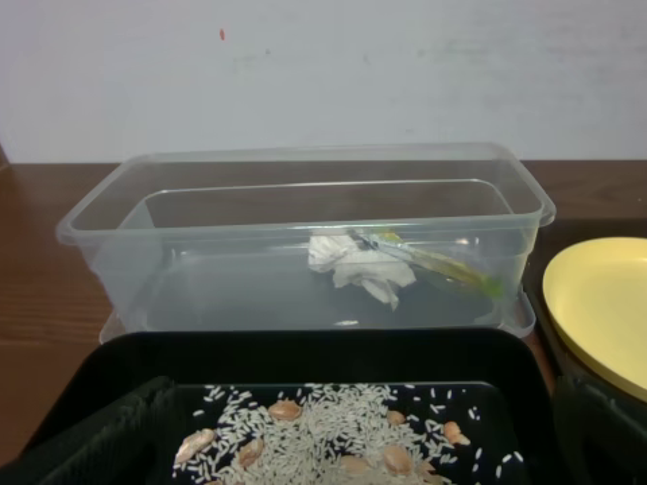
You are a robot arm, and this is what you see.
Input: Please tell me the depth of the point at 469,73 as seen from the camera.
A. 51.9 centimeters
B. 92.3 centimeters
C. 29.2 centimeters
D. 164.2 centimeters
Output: A.
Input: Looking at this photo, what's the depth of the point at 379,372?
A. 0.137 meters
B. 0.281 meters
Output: B.
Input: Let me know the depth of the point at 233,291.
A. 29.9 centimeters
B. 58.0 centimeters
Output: A.
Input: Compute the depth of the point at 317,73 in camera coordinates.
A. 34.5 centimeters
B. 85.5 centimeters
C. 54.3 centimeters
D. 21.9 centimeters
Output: C.
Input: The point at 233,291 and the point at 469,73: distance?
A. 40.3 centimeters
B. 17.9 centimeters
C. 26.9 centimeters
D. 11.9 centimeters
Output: A.
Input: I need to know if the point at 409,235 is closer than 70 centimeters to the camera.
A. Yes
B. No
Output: A.
